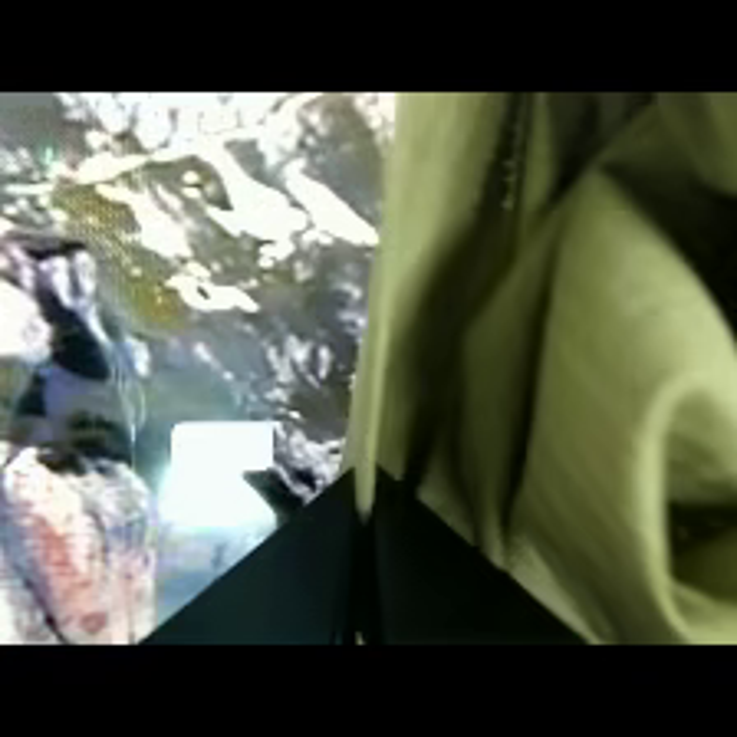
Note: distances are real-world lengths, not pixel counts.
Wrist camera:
Distance (the spot at <317, 261>, the spot at <218, 261>): 24 millimeters
camera depth of the spot at <218, 261>: 186 millimeters
Euclidean the spot at <235, 139>–the spot at <54, 149>: 38 millimeters
measured depth of the spot at <54, 149>: 166 millimeters
the spot at <235, 139> distance from lens: 173 millimeters
viewer distance to the spot at <317, 261>: 192 millimeters
